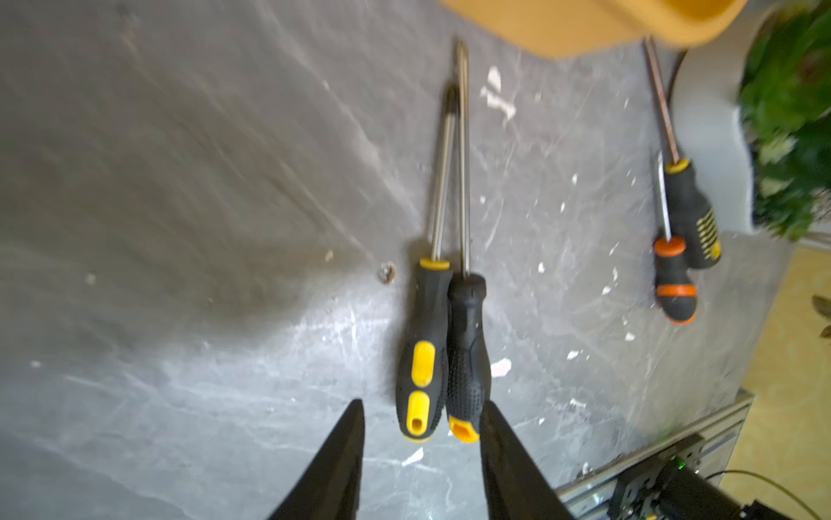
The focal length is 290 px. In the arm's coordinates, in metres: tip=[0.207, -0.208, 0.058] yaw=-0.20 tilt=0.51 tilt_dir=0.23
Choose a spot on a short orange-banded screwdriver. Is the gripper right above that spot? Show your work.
Short orange-banded screwdriver: at (675, 283)
Going straight down, the gripper lands at: (367, 335)
Gap right in the image ≈ 0.264 m
Gap up in the image ≈ -0.015 m, after correcting for the viewing angle (in raw pixels, the point is above the landing spot)
Image right, in the arm's axes = (cos(yaw), sin(yaw)) = (cos(-0.20), sin(-0.20)) = (0.980, -0.199)
Image up, in the arm's axes = (-sin(yaw), cos(yaw)) = (0.199, 0.980)
Move = gap right × image right + gap up × image up = 0.264 × (0.980, -0.199) + (-0.015) × (0.199, 0.980) = (0.256, -0.067) m
Target = tip + move = (0.207, -0.208) + (0.256, -0.067) = (0.463, -0.275) m
Distance to move = √(0.256² + (-0.067)²) = 0.265 m
Lined up (within 0.02 m)? 0.265 ≥ 0.02, so no
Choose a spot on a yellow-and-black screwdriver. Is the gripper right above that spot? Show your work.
Yellow-and-black screwdriver: at (420, 350)
Going straight down, the gripper lands at: (367, 335)
Gap right in the image ≈ 0.020 m
Gap up in the image ≈ -0.003 m
Image right, in the arm's axes = (cos(yaw), sin(yaw)) = (cos(-0.20), sin(-0.20)) = (0.980, -0.199)
Image up, in the arm's axes = (-sin(yaw), cos(yaw)) = (0.199, 0.980)
Move = gap right × image right + gap up × image up = 0.020 × (0.980, -0.199) + (-0.003) × (0.199, 0.980) = (0.019, -0.007) m
Target = tip + move = (0.207, -0.208) + (0.019, -0.007) = (0.226, -0.215) m
Distance to move = √(0.019² + (-0.007)²) = 0.02025 m
Lined up (within 0.02 m)? 0.02025 ≥ 0.02, so no
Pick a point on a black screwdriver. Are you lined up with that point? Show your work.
Black screwdriver: at (467, 350)
Going straight down, the gripper lands at: (367, 335)
Gap right in the image ≈ 0.046 m
Gap up in the image ≈ -0.009 m
Image right, in the arm's axes = (cos(yaw), sin(yaw)) = (cos(-0.20), sin(-0.20)) = (0.980, -0.199)
Image up, in the arm's axes = (-sin(yaw), cos(yaw)) = (0.199, 0.980)
Move = gap right × image right + gap up × image up = 0.046 × (0.980, -0.199) + (-0.009) × (0.199, 0.980) = (0.043, -0.018) m
Target = tip + move = (0.207, -0.208) + (0.043, -0.018) = (0.250, -0.226) m
Distance to move = √(0.043² + (-0.018)²) = 0.047 m
Lined up (within 0.02 m)? 0.047 ≥ 0.02, so no
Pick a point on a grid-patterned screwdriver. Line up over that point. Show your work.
Grid-patterned screwdriver: at (692, 216)
Going straight down, the gripper lands at: (367, 335)
Gap right in the image ≈ 0.254 m
Gap up in the image ≈ 0.040 m
Image right, in the arm's axes = (cos(yaw), sin(yaw)) = (cos(-0.20), sin(-0.20)) = (0.980, -0.199)
Image up, in the arm's axes = (-sin(yaw), cos(yaw)) = (0.199, 0.980)
Move = gap right × image right + gap up × image up = 0.254 × (0.980, -0.199) + 0.040 × (0.199, 0.980) = (0.257, -0.011) m
Target = tip + move = (0.207, -0.208) + (0.257, -0.011) = (0.464, -0.219) m
Distance to move = √(0.257² + (-0.011)²) = 0.257 m
Lined up before moving (within 0.02 m)? 0.257 ≥ 0.02, so no
